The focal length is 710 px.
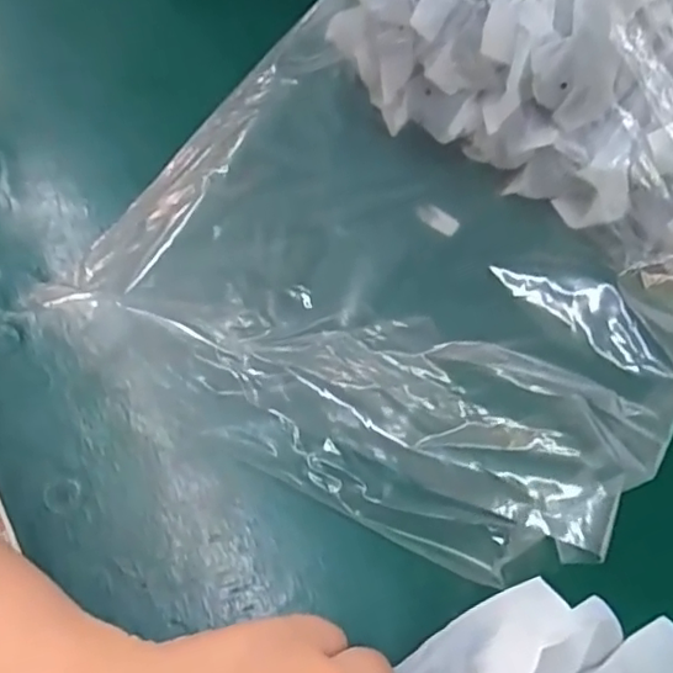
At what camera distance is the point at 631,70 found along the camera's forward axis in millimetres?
323

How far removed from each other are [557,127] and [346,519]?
188 mm

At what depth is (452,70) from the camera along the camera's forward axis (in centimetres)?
31.7

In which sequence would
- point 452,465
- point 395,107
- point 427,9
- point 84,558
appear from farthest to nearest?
point 395,107 → point 427,9 → point 84,558 → point 452,465

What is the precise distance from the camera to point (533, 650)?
21.1cm

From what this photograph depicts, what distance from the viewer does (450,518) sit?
10.39 inches

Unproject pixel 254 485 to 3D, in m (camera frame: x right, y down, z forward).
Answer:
(-0.031, 0.057, 0.268)

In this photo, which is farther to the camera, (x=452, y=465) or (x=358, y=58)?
(x=358, y=58)

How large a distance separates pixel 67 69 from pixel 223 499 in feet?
0.991

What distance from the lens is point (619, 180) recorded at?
30.1cm

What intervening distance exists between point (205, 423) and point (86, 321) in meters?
0.068

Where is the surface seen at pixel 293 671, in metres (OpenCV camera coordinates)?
(-0.011, 0.090, 0.186)

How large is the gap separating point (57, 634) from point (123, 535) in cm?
7.8

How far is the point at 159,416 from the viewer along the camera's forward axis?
276mm

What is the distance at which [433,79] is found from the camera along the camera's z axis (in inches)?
12.64

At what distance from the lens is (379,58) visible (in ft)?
1.036

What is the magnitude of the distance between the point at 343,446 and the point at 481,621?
0.084 metres

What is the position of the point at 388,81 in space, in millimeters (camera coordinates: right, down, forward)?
(23, -112, 326)

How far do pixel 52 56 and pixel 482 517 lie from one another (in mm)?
361

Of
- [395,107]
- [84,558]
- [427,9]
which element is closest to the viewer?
[84,558]

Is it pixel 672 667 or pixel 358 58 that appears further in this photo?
pixel 358 58

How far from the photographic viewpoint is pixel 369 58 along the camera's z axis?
0.323 meters
